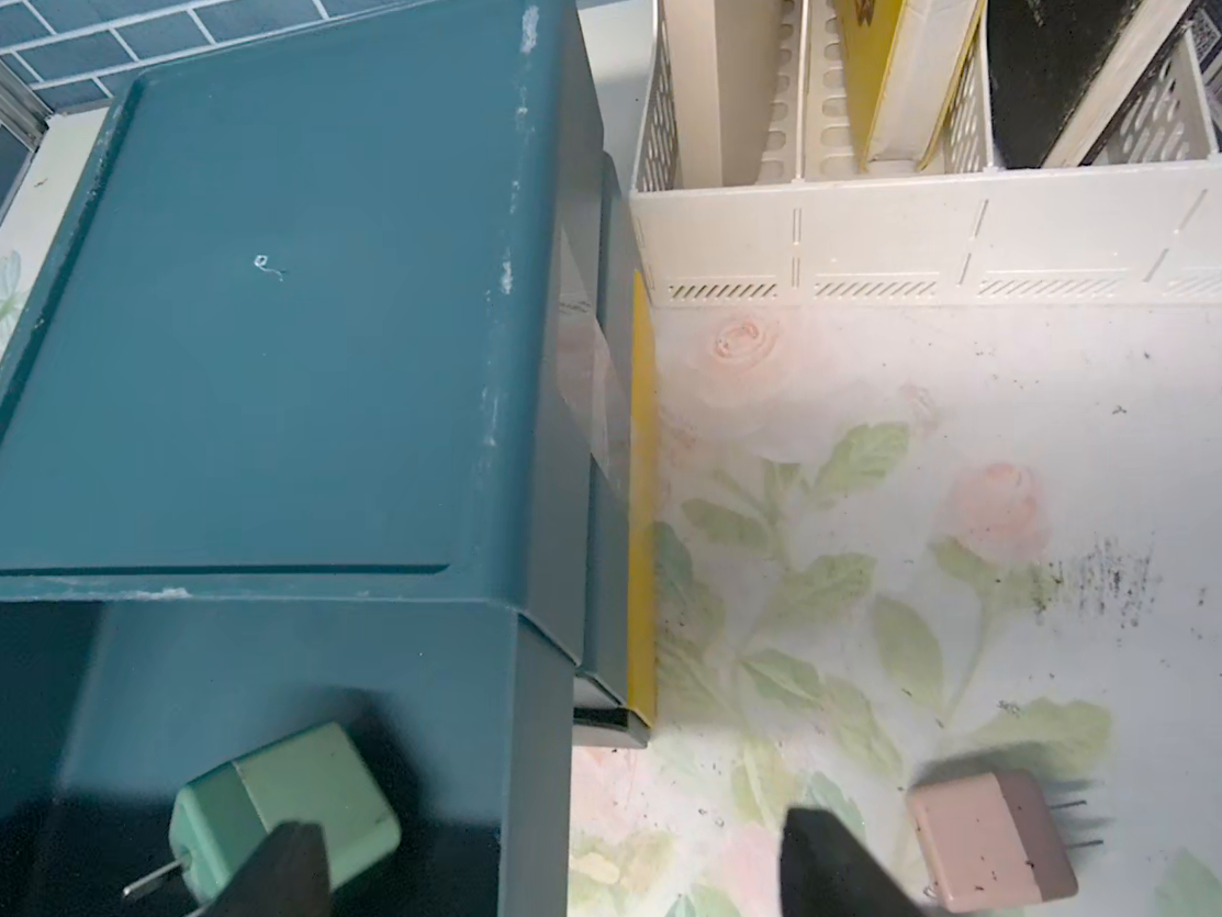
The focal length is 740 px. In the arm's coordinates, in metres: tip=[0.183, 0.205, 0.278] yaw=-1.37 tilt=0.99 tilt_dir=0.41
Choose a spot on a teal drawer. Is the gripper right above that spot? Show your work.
Teal drawer: at (268, 311)
Spot straight below the gripper: (721, 847)
Gap right in the image: about -0.099 m
Gap up in the image: about 0.131 m
Image right, in the arm's axes = (cos(yaw), sin(yaw)) = (cos(-1.37), sin(-1.37)) = (0.199, -0.980)
Image up, in the arm's axes = (-sin(yaw), cos(yaw)) = (0.980, 0.199)
Move = gap right * image right + gap up * image up = -0.099 * (0.199, -0.980) + 0.131 * (0.980, 0.199) = (0.109, 0.123) m
Target = tip + move = (0.183, 0.205) + (0.109, 0.123) = (0.292, 0.328) m
Distance to move = sqrt(0.109^2 + 0.123^2) = 0.164 m
Lined up (within 0.02 m)? 0.164 >= 0.02, so no
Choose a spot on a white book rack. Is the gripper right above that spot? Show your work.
White book rack: at (952, 242)
Spot straight below the gripper: (721, 847)
Gap right in the image: about 0.144 m
Gap up in the image: about 0.244 m
Image right, in the arm's axes = (cos(yaw), sin(yaw)) = (cos(-1.37), sin(-1.37)) = (0.199, -0.980)
Image up, in the arm's axes = (-sin(yaw), cos(yaw)) = (0.980, 0.199)
Move = gap right * image right + gap up * image up = 0.144 * (0.199, -0.980) + 0.244 * (0.980, 0.199) = (0.268, -0.093) m
Target = tip + move = (0.183, 0.205) + (0.268, -0.093) = (0.451, 0.112) m
Distance to move = sqrt(0.268^2 + (-0.093)^2) = 0.284 m
Lined up (within 0.02 m)? 0.284 >= 0.02, so no
